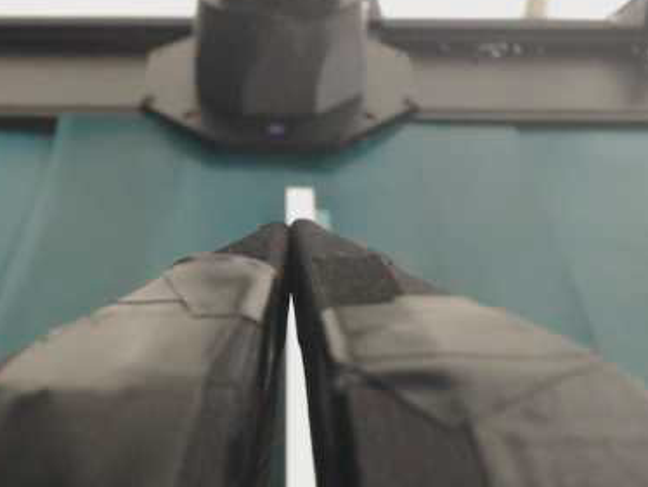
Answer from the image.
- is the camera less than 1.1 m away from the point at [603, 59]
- Yes.
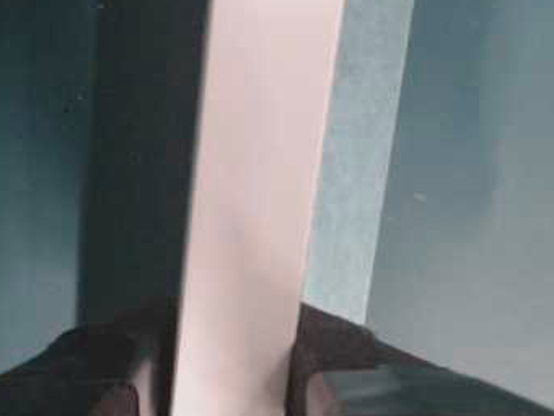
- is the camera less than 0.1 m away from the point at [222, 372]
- No.
